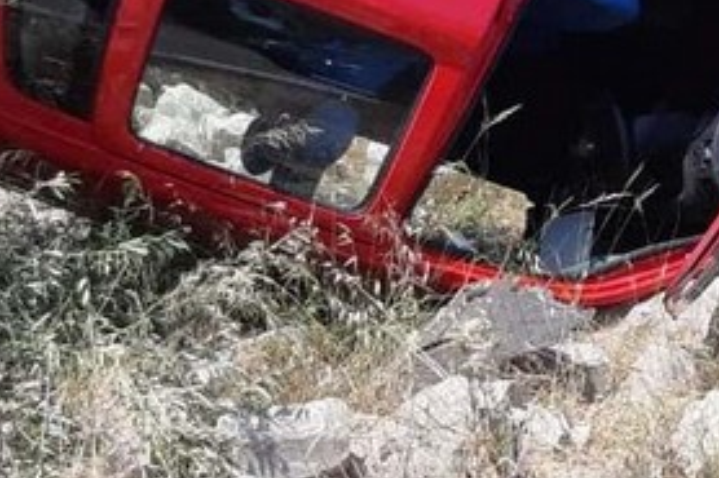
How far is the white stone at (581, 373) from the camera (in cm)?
557.4
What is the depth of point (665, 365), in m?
5.53
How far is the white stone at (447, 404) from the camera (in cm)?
503.1
